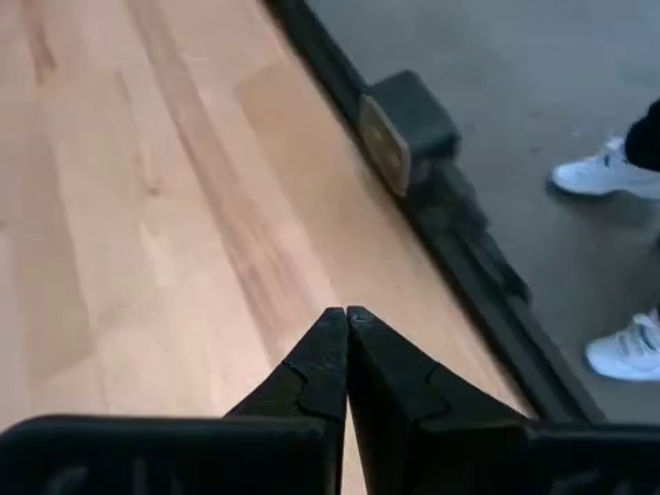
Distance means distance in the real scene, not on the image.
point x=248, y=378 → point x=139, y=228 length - 12.3 centimeters
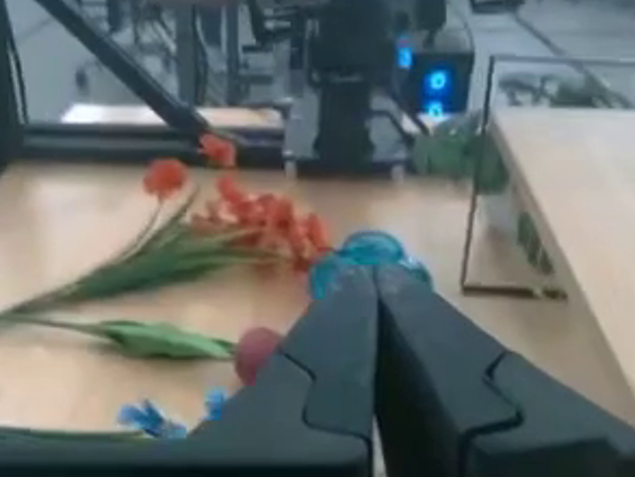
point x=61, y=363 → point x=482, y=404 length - 42.5 centimeters
